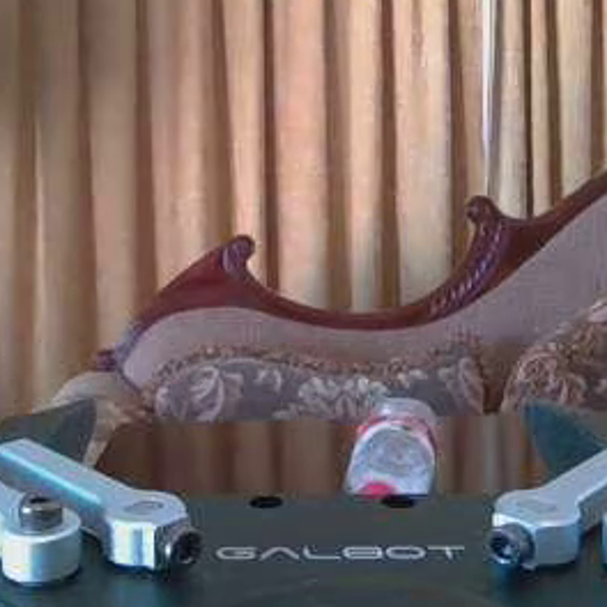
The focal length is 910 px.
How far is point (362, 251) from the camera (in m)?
2.627
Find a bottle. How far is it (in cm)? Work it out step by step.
Position in the image: (392, 449)
Edge pixels: (352, 448), (438, 448)
Apparent size = 438 - 352 = 86 px
Real size ≈ 6.7 cm
Distance = focal length · real size / apparent size = 910 · 6.7 / 86 = 70.9 cm
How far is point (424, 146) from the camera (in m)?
2.584
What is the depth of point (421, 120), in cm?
258.3
